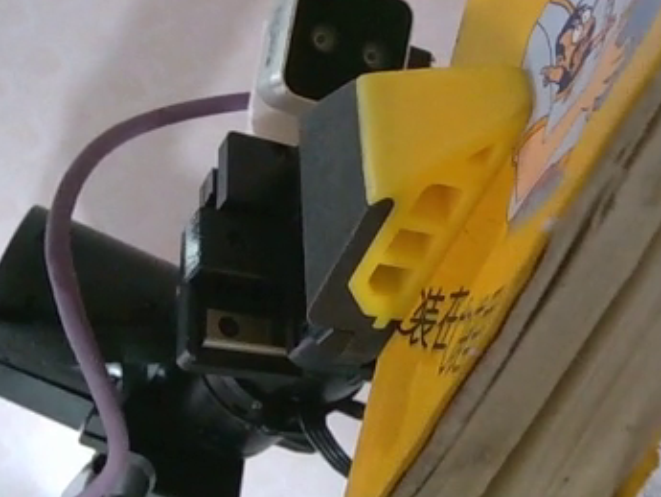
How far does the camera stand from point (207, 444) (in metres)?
0.286

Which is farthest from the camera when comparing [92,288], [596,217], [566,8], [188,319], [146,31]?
[146,31]

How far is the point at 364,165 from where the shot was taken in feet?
0.532

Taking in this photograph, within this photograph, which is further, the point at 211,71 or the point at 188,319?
the point at 211,71

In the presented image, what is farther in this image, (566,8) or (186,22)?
(186,22)

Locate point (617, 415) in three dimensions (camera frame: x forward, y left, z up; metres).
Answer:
(0.067, -0.026, -0.015)

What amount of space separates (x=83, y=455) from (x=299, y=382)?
57.9cm

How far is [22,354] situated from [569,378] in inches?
8.88

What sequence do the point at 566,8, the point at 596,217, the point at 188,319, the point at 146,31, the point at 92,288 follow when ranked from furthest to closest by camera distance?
the point at 146,31
the point at 92,288
the point at 188,319
the point at 566,8
the point at 596,217

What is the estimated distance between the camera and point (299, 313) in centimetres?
19.9

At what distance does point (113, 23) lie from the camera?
2.184 feet

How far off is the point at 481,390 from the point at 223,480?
243mm

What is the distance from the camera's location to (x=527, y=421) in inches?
2.59

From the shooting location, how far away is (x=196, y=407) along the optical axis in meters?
0.274

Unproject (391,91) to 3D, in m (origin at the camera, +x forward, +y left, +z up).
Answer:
(0.167, -0.014, 0.034)

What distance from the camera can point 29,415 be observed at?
0.713 m

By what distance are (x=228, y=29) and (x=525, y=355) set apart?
660mm

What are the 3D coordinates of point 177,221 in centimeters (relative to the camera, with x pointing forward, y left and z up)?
(70.0, 14.1, 2.4)

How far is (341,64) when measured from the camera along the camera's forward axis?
23.8 centimetres

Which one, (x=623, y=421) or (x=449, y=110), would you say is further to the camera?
(x=449, y=110)

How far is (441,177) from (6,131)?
0.601 m

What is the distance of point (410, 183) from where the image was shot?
0.156 metres
